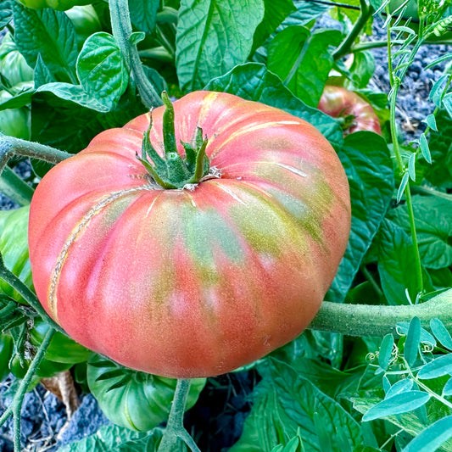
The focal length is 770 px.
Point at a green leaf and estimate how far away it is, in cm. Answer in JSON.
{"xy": [363, 201], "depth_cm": 42.1}
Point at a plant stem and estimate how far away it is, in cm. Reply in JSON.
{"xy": [397, 151], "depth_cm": 33.2}
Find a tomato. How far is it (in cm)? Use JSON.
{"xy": [192, 239], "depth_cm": 27.2}
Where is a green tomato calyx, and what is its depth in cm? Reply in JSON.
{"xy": [172, 159], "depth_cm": 28.7}
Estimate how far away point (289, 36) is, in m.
0.441
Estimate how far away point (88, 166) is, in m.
0.302
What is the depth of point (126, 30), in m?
0.367
